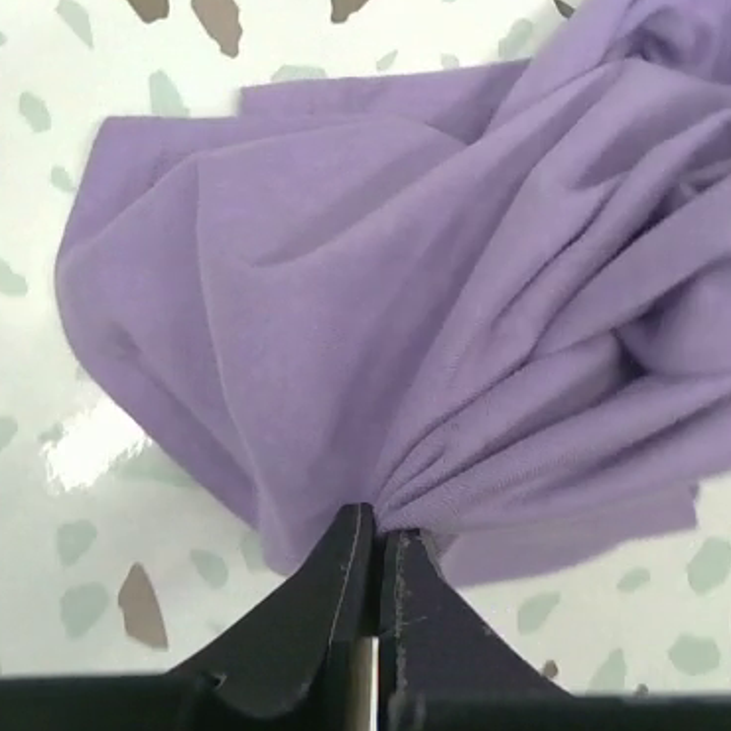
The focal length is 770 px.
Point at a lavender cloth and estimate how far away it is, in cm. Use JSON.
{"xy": [505, 302], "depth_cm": 17.1}
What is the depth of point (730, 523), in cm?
25.6
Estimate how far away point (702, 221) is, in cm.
16.9
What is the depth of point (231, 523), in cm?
23.4
